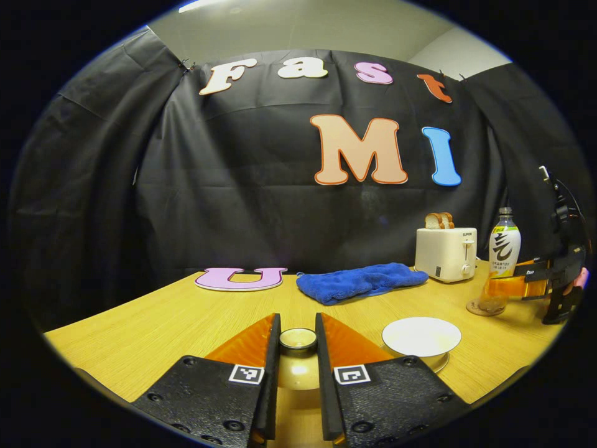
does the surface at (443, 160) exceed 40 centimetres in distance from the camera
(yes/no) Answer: Yes.
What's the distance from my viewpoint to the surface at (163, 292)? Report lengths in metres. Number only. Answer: 0.372
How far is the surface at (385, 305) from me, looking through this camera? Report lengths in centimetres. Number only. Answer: 34.9
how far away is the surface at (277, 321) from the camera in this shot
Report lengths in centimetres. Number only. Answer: 13.6
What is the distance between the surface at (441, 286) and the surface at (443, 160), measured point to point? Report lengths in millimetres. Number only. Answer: 586
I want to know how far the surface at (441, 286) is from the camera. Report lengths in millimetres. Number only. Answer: 398
